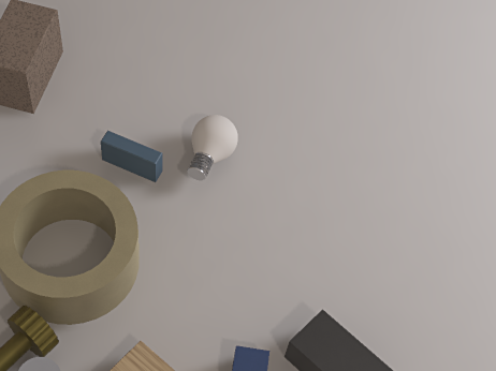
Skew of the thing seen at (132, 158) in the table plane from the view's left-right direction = 24 deg
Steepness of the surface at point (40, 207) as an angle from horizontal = 90 deg
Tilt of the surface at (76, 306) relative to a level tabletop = 90 deg
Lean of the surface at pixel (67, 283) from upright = 90 deg
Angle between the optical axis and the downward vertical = 33 deg
